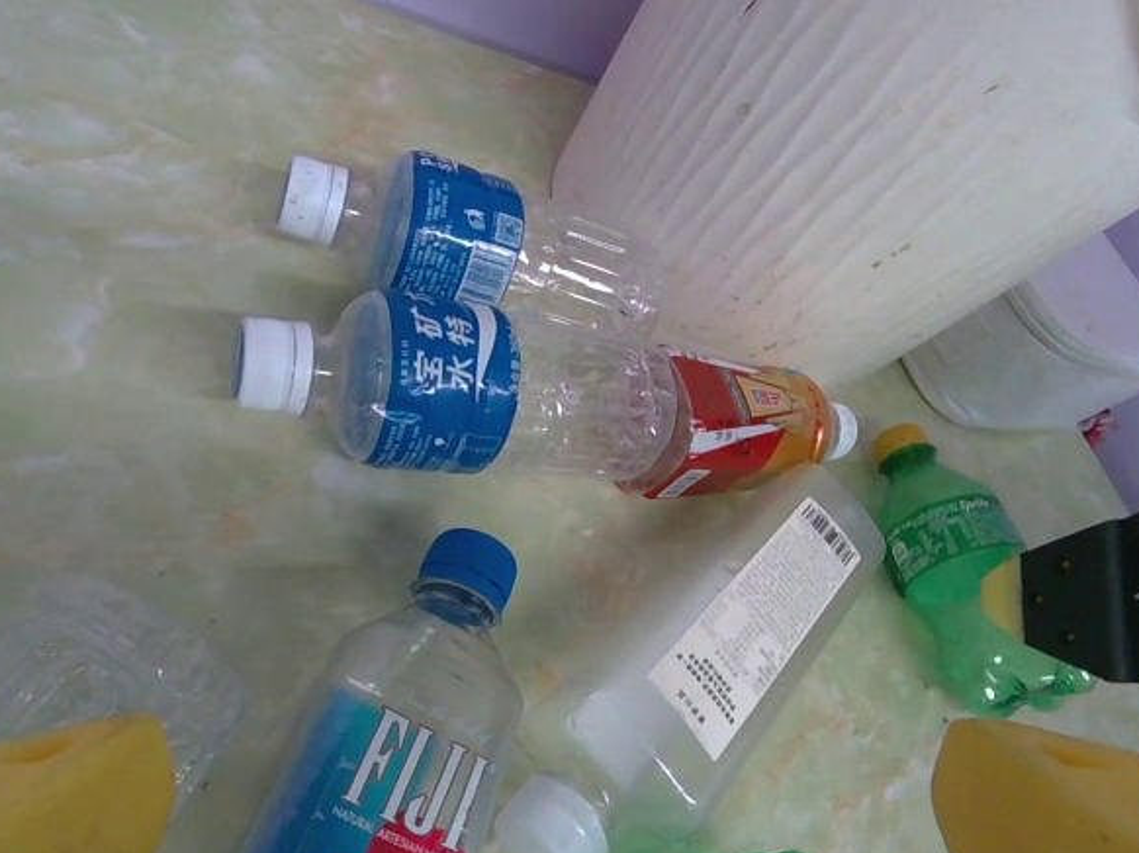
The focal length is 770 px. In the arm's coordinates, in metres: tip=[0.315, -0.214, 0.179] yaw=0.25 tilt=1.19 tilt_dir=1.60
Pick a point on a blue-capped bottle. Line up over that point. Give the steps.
Blue-capped bottle: pixel (366, 842)
Going straight down, the gripper lands at: (316, 842)
Error right in the image ≈ 0.012 m
Error up in the image ≈ 0.001 m
Image right, in the arm's axes = (cos(yaw), sin(yaw)) = (cos(0.25), sin(0.25)) = (0.969, 0.247)
Image up, in the arm's axes = (-sin(yaw), cos(yaw)) = (-0.247, 0.969)
Move = error right · image right + error up · image up = 0.012 · (0.969, 0.247) + 0.001 · (-0.247, 0.969) = (0.011, 0.004) m
Goal = tip + move = (0.315, -0.214) + (0.011, 0.004) = (0.326, -0.210) m
Distance to move = √(0.011² + 0.004²) = 0.012 m
Lined up before moving (within 0.02 m)? 0.012 < 0.02, so yes
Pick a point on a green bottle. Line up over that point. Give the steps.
Green bottle: pixel (944, 523)
Going straight down, the gripper lands at: (316, 842)
Error right in the image ≈ 0.277 m
Error up in the image ≈ 0.170 m
Image right, in the arm's axes = (cos(yaw), sin(yaw)) = (cos(0.25), sin(0.25)) = (0.969, 0.247)
Image up, in the arm's axes = (-sin(yaw), cos(yaw)) = (-0.247, 0.969)
Move = error right · image right + error up · image up = 0.277 · (0.969, 0.247) + 0.170 · (-0.247, 0.969) = (0.226, 0.233) m
Goal = tip + move = (0.315, -0.214) + (0.226, 0.233) = (0.541, 0.019) m
Distance to move = √(0.226² + 0.233²) = 0.325 m
Lined up before moving (within 0.02 m)? 0.325 ≥ 0.02, so no
